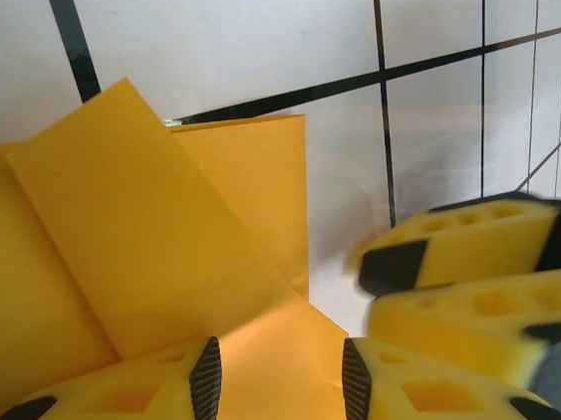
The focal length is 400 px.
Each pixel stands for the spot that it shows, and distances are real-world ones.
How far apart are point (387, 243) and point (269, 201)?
4.8 cm

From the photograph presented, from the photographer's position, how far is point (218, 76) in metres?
0.09

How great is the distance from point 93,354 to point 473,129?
0.20 metres

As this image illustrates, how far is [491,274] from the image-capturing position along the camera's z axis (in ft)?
0.43

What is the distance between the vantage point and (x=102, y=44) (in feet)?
0.23

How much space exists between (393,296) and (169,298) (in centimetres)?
5.7

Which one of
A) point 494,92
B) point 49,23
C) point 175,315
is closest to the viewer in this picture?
point 49,23

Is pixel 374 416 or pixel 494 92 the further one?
pixel 494 92

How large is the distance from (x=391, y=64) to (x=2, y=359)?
13.8cm

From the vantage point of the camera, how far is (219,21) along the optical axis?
88mm

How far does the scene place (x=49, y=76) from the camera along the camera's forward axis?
65mm

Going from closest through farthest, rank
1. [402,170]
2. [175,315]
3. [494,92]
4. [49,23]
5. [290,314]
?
[49,23] < [175,315] < [290,314] < [402,170] < [494,92]

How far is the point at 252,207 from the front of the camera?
10.1cm

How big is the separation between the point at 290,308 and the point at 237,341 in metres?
0.02

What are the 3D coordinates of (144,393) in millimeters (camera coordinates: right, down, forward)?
(-24, 33, 69)

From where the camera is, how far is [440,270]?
131 mm

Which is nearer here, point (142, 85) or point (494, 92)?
point (142, 85)

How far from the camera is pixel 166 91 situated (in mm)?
81

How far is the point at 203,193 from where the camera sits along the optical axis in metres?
0.09

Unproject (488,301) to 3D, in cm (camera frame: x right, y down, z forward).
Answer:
(5.0, 2.2, 9.5)

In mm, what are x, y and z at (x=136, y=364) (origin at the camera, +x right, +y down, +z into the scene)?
(-28, 30, 75)

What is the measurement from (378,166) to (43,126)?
0.11m

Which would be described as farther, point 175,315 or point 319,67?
point 319,67
